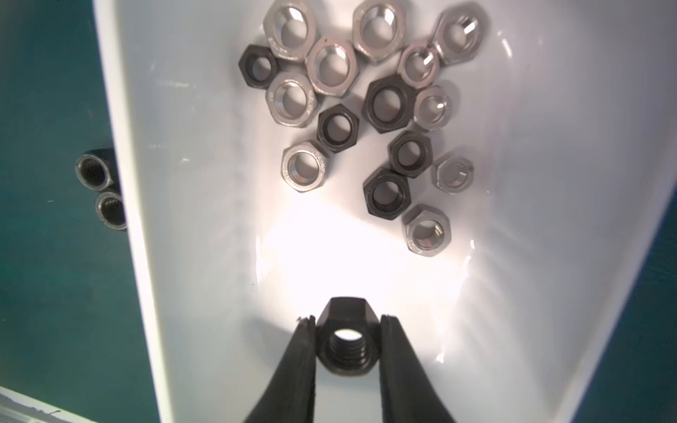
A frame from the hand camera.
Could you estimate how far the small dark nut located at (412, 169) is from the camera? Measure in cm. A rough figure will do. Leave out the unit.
12
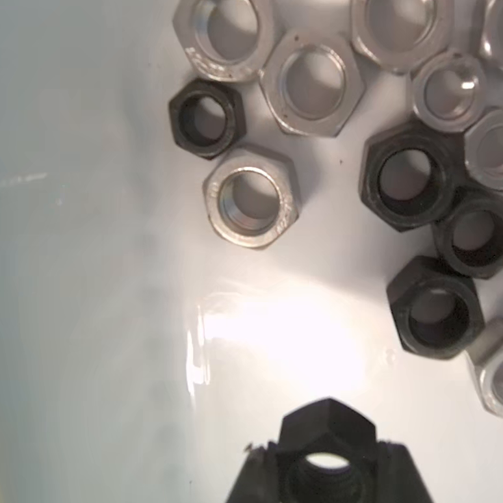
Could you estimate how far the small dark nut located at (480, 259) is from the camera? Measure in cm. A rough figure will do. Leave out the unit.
12
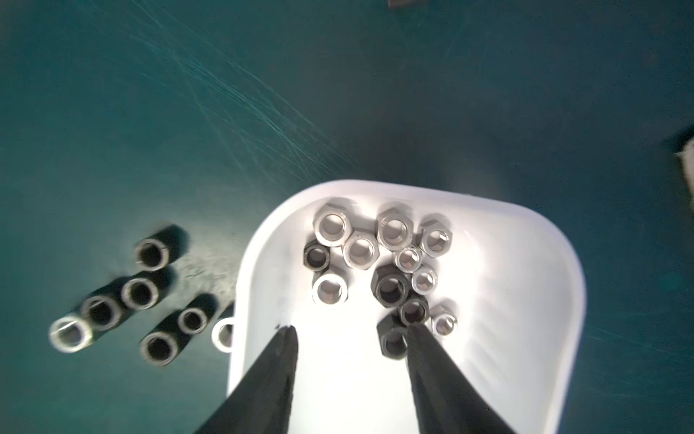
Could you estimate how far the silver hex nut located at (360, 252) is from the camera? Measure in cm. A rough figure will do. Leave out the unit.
17
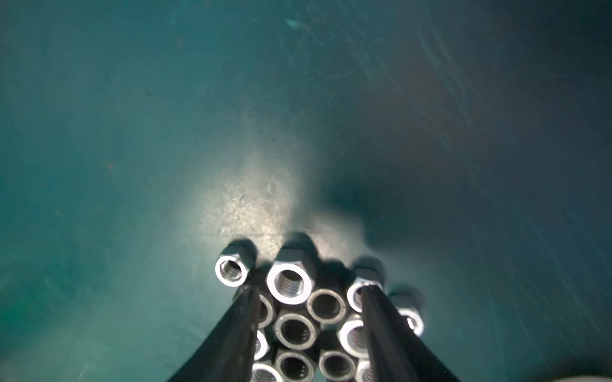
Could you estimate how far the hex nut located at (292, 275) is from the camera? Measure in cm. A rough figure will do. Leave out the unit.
12
